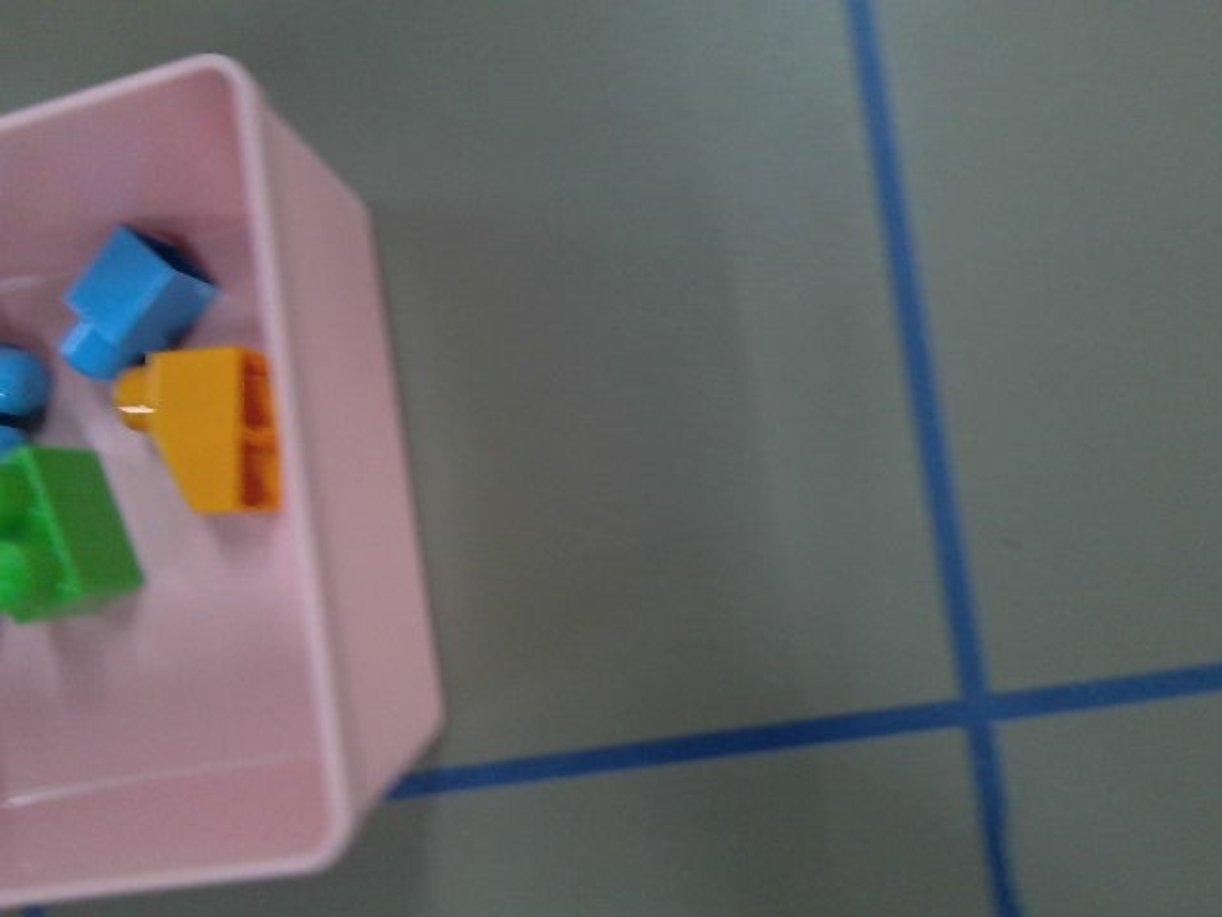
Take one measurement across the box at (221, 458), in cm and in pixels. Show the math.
Actual size ~ 23.6 cm
Edges: (221, 58), (221, 879)
Size in the image = 879 - 58 = 821 px
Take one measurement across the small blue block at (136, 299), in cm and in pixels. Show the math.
Actual size ~ 6.0 cm
Edges: (82, 371), (175, 250)
Size in the image = sqrt((175 - 82)**2 + (371 - 250)**2) = 153 px
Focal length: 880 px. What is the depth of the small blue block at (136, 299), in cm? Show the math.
Depth = focal length * actual size / size in the image = 880 * 6.0 / 153 = 34.5 cm
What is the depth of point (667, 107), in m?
0.341
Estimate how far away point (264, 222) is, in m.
0.256
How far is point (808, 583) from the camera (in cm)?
32.6
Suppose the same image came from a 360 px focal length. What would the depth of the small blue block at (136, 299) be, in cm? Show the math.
Depth = focal length * actual size / size in the image = 360 * 6.0 / 153 = 14.1 cm
